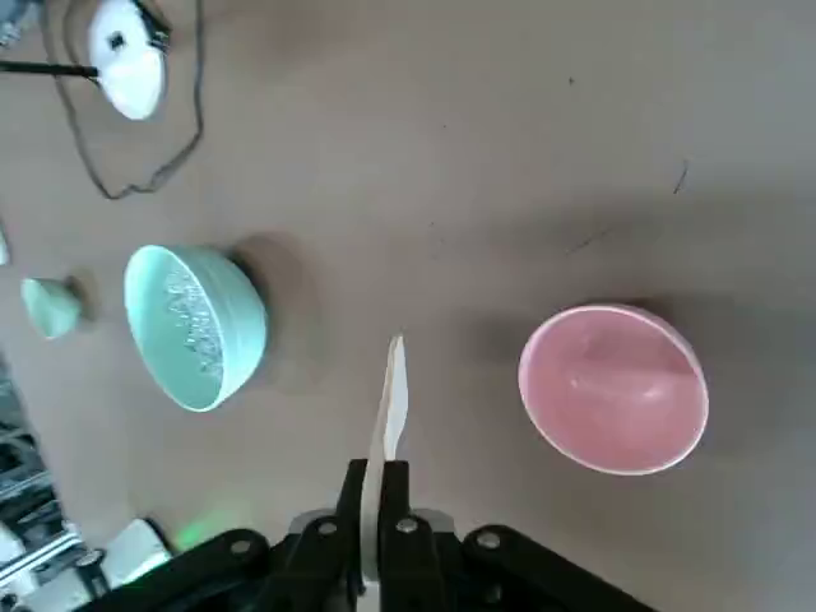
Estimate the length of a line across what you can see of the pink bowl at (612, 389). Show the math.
Actual size ~ 11.8 cm
Opposite edges: (519, 390), (706, 390)
Size in the image = 706 - 519 = 187 px
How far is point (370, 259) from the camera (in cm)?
48.6
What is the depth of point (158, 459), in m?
0.939
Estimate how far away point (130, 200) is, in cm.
72.6
